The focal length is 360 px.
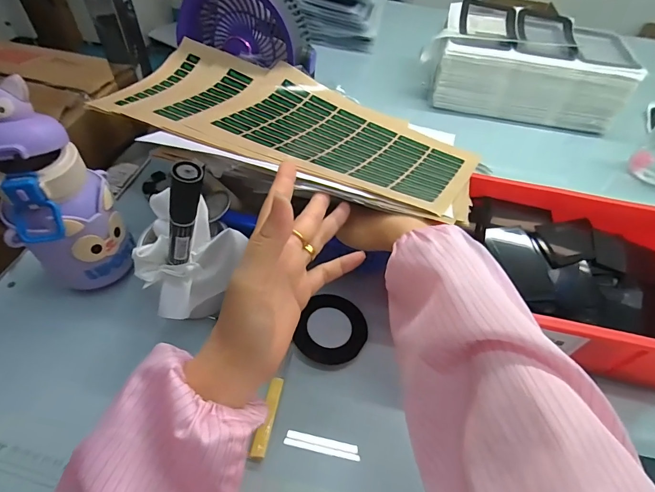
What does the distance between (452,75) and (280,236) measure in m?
0.60

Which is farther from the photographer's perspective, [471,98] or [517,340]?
[471,98]

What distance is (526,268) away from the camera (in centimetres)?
40.0

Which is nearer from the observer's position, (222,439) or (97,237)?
(222,439)

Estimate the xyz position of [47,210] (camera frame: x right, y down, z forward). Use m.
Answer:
(-0.241, -0.030, 0.312)

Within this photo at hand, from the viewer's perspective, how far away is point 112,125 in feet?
1.88

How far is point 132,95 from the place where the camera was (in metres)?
0.44

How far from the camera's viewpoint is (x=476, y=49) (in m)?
0.63

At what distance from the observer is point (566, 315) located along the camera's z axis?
0.38m

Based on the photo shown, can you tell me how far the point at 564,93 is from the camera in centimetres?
62.6

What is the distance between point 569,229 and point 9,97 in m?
0.56

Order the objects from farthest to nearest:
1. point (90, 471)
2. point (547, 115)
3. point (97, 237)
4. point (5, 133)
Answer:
point (547, 115)
point (97, 237)
point (5, 133)
point (90, 471)

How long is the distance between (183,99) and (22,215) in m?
0.22

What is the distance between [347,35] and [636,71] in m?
0.56

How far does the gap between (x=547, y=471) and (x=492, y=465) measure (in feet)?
0.09

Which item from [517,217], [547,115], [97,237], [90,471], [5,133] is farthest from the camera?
[547,115]

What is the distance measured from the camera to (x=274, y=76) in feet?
1.57

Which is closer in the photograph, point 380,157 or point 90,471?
point 90,471

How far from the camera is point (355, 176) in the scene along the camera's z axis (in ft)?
1.11

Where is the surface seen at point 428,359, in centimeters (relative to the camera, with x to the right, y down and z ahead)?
(6.4, 7.2, 22.9)

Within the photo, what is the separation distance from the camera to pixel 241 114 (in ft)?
1.39

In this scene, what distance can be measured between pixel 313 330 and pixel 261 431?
0.11 metres

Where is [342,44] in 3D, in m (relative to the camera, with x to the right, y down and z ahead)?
(0.035, -0.473, 0.850)
